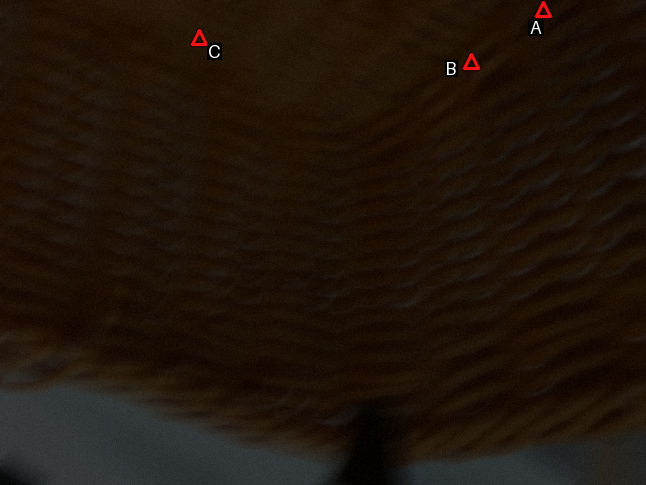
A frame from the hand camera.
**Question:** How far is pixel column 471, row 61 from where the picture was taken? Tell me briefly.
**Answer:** Estimated at 19.0 centimeters.

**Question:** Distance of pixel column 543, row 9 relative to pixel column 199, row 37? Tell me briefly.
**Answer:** It comes to 9.5 centimeters.

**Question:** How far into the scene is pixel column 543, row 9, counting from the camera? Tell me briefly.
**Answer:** Somewhere near 17.4 centimeters.

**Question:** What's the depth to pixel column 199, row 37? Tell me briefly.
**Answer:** 20.4 centimeters from the camera.

